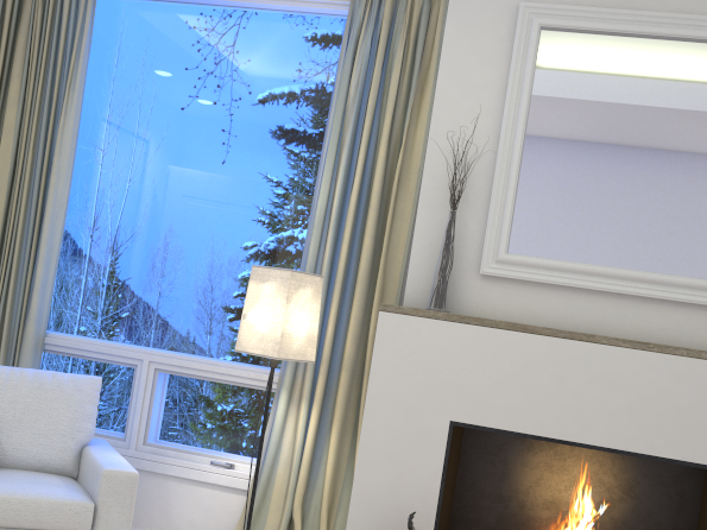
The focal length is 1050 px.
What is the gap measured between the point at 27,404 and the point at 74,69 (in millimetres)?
1454

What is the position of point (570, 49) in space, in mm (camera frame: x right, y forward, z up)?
(734, 3600, 728)

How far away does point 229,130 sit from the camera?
4.33 meters

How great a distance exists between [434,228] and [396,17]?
946mm

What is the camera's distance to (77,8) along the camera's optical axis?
4.37 m

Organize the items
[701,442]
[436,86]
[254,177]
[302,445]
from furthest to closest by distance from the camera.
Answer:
1. [254,177]
2. [302,445]
3. [436,86]
4. [701,442]

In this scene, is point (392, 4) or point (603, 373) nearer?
point (603, 373)

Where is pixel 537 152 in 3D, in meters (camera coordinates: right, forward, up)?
(0.62, 3.59, 0.38)

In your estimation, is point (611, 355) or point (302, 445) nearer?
point (611, 355)

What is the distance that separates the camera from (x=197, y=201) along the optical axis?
4.34 m

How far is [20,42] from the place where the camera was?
4408 mm

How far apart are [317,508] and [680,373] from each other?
1.44m

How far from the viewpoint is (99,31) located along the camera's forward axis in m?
4.49

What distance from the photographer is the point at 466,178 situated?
11.8ft

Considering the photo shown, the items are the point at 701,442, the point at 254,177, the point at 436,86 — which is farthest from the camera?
the point at 254,177

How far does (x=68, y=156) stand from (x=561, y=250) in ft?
6.83

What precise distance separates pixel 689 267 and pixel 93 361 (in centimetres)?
236

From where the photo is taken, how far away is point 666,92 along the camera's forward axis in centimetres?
353

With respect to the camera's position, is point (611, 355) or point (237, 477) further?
point (237, 477)

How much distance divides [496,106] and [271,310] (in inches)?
41.4

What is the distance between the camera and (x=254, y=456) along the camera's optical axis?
13.6 feet

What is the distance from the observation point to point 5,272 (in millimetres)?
4357

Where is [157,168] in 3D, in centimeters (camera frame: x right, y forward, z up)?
(-82, 439, 40)
